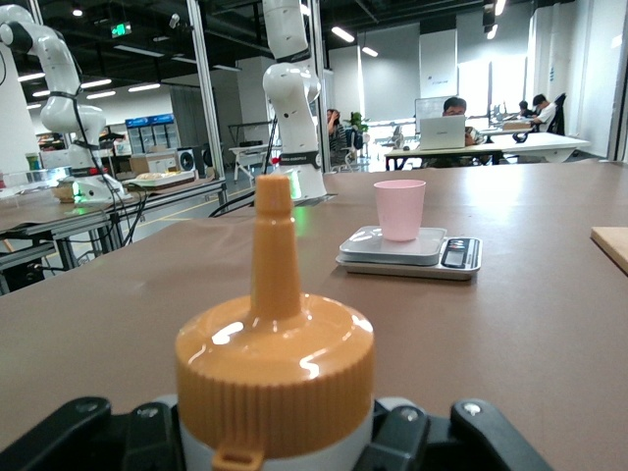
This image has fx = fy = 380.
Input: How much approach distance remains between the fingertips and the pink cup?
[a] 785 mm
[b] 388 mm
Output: b
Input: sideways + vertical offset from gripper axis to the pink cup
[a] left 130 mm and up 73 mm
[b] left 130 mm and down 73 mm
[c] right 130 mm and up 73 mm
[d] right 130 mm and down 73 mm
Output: c
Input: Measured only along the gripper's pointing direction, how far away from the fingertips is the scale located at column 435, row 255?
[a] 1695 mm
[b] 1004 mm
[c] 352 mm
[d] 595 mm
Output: c
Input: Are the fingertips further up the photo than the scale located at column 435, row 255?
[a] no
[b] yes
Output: a
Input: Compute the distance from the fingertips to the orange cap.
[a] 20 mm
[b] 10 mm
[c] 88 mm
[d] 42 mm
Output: c
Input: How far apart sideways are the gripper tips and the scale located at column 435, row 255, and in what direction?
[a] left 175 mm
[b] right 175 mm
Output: b
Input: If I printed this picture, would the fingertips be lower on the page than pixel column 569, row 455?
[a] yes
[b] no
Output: b
